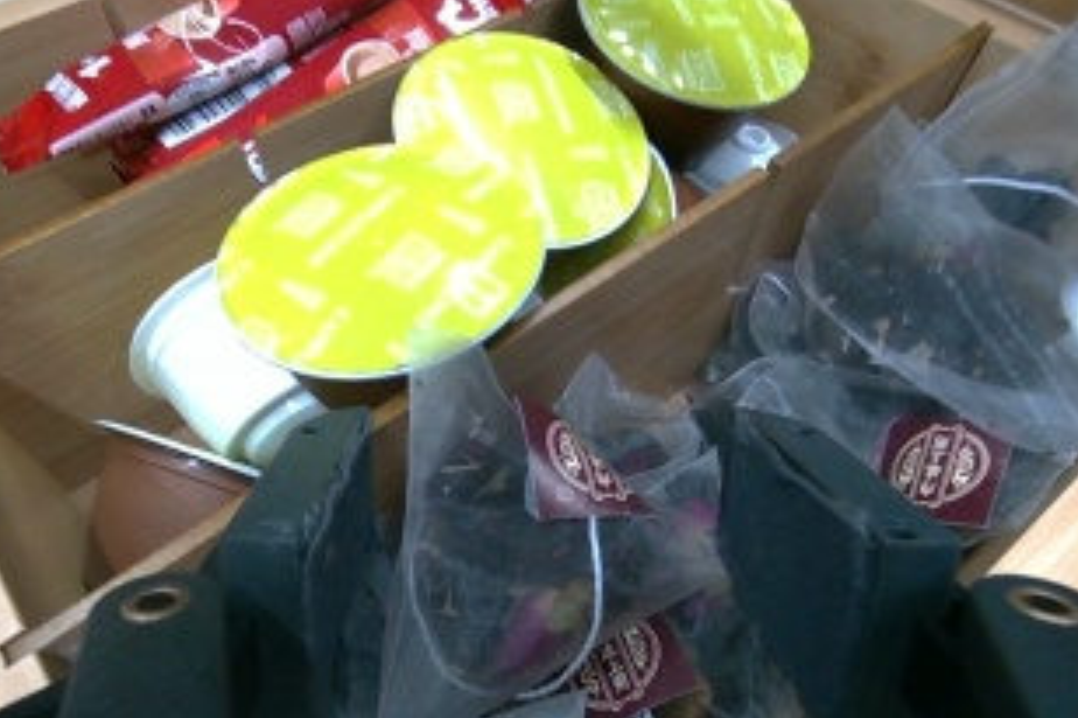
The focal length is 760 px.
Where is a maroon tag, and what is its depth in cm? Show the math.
Location: (943, 460)
Edges: (885, 448), (995, 485)
Apparent size = √((995 − 885)² + (485 − 448)²) = 116 px
Physical size ≈ 1.8 cm
Distance = focal length × physical size ÷ apparent size = 760 × 1.8 ÷ 116 = 11.8 cm
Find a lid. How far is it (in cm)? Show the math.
Location: (505, 99)
Edges: (428, 55), (638, 201)
Apparent size = √((638 − 428)² + (201 − 55)²) = 256 px
Physical size ≈ 5.2 cm
Distance = focal length × physical size ÷ apparent size = 760 × 5.2 ÷ 256 = 15.4 cm
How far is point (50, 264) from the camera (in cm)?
13.6
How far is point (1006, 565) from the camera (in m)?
0.10
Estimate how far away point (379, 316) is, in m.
0.11
